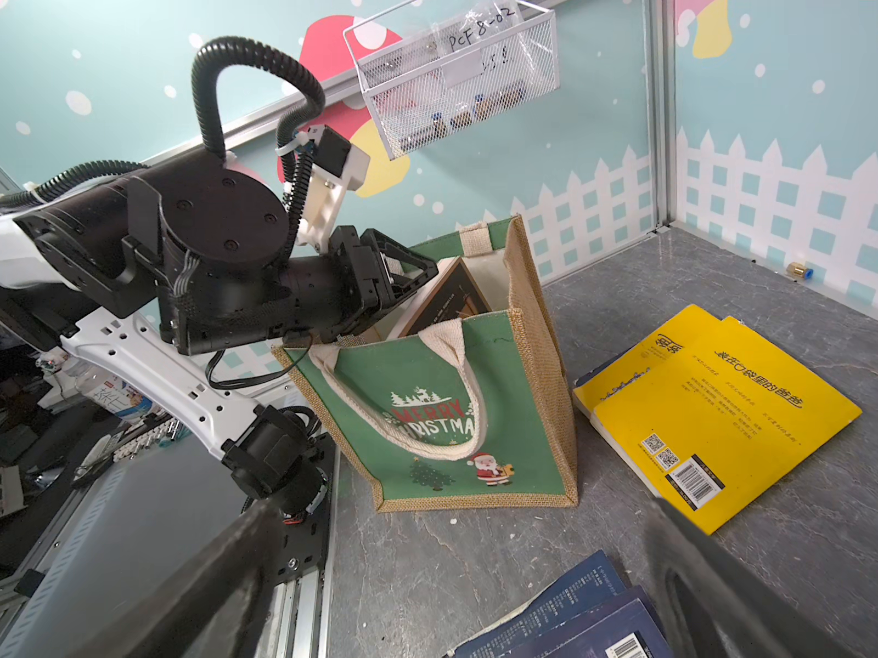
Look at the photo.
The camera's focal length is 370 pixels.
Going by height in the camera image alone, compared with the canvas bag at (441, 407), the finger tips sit lower.
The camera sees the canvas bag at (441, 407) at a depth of 361 millimetres.
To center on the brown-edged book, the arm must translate left.
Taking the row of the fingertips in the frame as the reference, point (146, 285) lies above it.
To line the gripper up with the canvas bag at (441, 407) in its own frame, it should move 24 millimetres left and 146 millimetres down.
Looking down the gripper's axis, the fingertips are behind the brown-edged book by 284 millimetres.
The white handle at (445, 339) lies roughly 203 millimetres from the fingertips.
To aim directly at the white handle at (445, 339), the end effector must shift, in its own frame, down.
